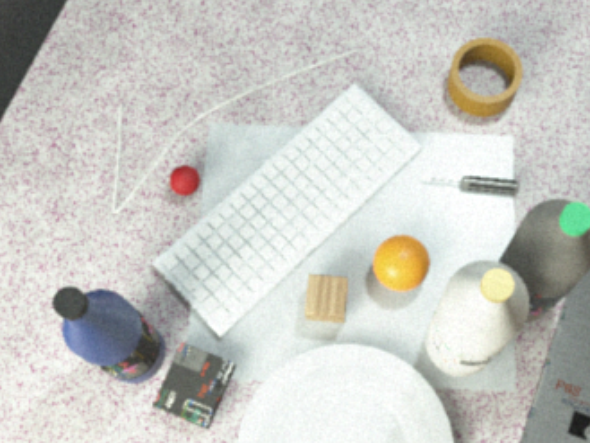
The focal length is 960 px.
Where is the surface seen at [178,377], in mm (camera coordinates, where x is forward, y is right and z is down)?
(1170, -138, 186)

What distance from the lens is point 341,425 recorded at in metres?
1.16

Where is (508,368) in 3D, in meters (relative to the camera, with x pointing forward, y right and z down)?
(1.177, 0.264, 0.182)

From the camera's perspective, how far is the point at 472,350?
997 mm

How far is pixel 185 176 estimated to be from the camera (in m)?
1.23

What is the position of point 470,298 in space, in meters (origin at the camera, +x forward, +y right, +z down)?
(0.928, 0.171, 0.075)

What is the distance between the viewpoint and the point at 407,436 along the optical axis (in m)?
1.16

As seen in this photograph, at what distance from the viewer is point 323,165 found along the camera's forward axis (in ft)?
4.09

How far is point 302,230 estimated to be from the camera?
122.7 centimetres

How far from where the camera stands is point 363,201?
1.24 m

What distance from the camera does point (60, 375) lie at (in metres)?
1.21

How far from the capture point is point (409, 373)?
1.17 m
